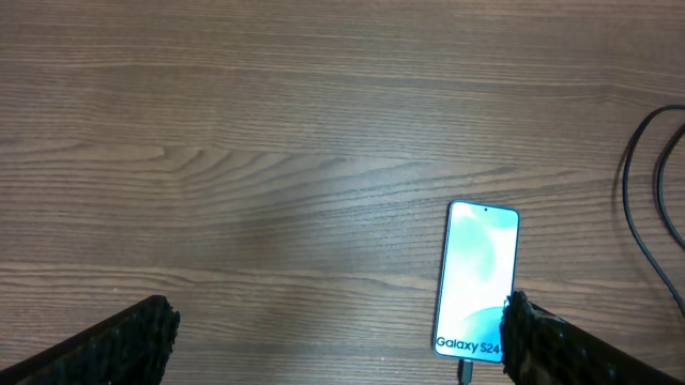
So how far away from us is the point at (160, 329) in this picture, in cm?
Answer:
9.2cm, roughly.
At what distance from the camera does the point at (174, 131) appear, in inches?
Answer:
14.2in.
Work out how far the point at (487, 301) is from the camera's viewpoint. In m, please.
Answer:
Roughly 0.354m from the viewpoint.
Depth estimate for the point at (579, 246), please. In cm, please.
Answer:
Maybe 37.5cm.
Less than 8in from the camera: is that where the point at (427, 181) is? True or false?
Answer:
False
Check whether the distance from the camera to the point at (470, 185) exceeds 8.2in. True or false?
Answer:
True
